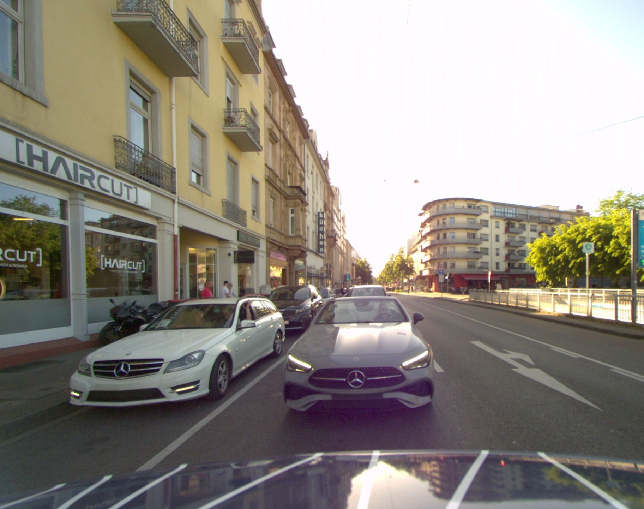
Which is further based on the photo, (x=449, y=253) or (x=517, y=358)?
(x=449, y=253)

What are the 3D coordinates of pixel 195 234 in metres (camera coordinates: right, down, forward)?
(-5.34, -0.79, 15.40)

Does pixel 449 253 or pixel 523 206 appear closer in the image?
pixel 449 253

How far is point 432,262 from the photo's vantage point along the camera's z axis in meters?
63.9

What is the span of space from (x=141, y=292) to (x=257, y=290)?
295 inches

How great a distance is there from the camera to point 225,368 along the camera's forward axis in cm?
492

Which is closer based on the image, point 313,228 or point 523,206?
point 313,228

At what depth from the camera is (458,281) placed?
191 ft

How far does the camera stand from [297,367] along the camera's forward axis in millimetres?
3637

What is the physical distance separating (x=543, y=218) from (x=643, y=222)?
67085 millimetres

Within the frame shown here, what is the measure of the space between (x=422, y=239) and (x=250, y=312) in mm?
71908

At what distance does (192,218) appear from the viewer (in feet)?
42.7

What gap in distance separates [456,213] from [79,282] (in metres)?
60.3

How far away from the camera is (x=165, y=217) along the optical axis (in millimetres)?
11542

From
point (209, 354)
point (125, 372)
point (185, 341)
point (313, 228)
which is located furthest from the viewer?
point (313, 228)

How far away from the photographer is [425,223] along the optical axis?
7092cm

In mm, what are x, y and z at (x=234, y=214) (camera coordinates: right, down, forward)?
(-4059, -1865, 16904)

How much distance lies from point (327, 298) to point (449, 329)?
26.7 feet

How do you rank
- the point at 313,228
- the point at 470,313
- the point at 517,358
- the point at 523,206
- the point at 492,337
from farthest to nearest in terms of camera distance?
the point at 523,206
the point at 313,228
the point at 470,313
the point at 492,337
the point at 517,358

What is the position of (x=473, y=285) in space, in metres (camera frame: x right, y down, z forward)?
(29.65, 5.86, 58.58)

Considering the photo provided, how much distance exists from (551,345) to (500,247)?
61447mm

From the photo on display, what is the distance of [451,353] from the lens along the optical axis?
7.16 metres

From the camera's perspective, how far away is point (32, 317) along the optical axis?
757cm
